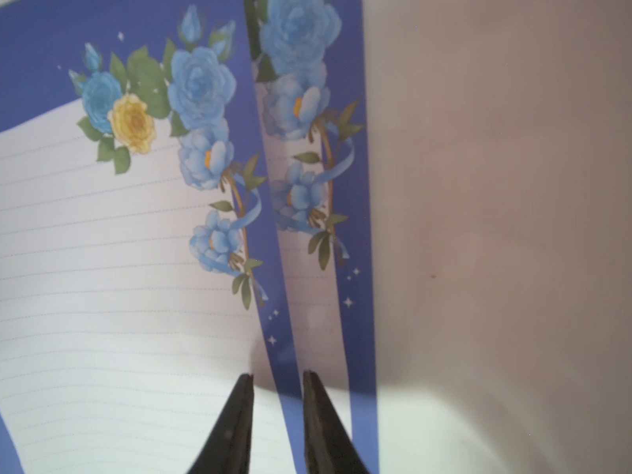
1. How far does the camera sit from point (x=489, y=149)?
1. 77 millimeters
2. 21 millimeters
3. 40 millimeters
1. 77 millimeters
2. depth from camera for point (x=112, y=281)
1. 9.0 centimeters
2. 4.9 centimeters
1. 9.0 centimeters
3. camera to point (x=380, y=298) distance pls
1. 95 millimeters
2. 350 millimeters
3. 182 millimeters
1. 95 millimeters
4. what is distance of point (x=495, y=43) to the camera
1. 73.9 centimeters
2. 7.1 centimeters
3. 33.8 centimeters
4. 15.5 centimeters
2. 7.1 centimeters
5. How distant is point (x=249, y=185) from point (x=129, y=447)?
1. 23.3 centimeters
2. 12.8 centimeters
2. 12.8 centimeters
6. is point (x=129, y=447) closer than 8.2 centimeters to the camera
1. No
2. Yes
1. No
